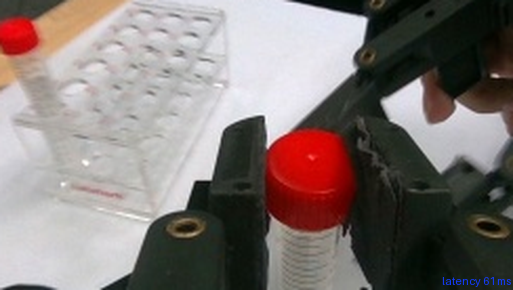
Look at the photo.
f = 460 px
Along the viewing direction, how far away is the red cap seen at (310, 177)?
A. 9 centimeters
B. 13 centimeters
A. 9 centimeters
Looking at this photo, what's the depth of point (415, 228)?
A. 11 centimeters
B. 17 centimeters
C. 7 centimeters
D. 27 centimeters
C. 7 centimeters
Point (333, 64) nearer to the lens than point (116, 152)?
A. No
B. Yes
A. No
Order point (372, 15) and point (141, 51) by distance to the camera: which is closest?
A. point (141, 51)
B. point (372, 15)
B. point (372, 15)
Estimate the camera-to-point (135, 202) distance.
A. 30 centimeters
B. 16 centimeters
A. 30 centimeters
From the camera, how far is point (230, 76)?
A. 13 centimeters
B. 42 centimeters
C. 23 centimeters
B. 42 centimeters
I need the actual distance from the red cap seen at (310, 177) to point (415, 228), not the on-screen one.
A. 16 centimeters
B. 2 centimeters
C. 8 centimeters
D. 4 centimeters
B. 2 centimeters
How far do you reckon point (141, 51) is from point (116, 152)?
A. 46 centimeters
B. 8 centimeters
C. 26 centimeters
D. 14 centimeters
B. 8 centimeters
